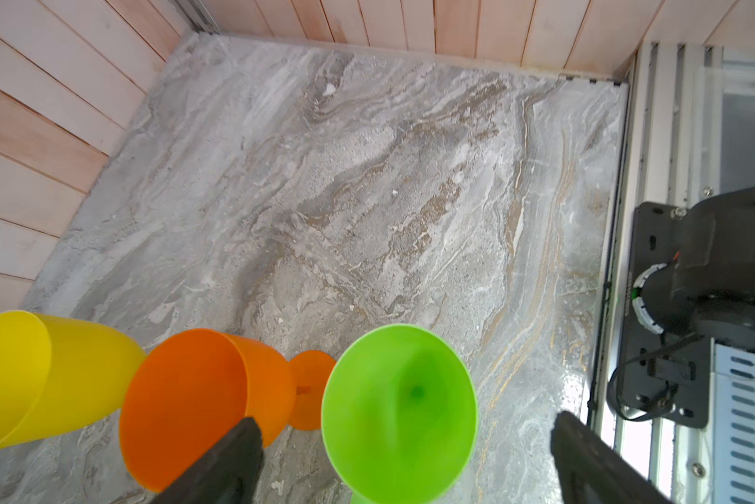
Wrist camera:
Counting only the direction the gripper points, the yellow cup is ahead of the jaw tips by 8.6 cm.
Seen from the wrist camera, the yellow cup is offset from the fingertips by 23.0 cm to the left.
